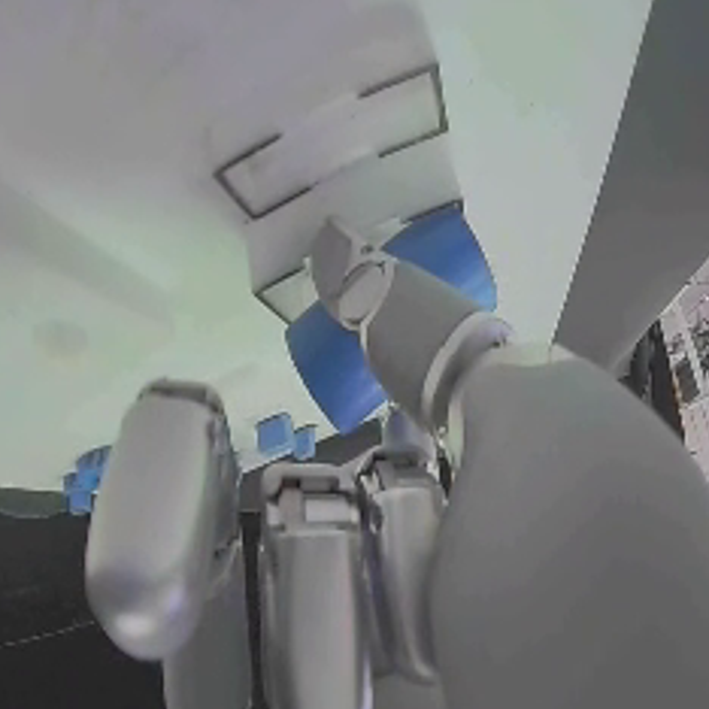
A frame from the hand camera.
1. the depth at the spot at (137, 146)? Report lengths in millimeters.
approx. 94 millimeters
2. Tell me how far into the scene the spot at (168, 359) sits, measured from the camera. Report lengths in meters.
approx. 0.180 meters
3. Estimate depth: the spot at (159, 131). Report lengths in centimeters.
approx. 9.3 centimeters
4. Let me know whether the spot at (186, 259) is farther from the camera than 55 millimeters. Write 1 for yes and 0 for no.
1
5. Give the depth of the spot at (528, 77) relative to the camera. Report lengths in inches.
approx. 3.8 inches
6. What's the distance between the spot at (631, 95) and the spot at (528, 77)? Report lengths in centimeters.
approx. 4.0 centimeters
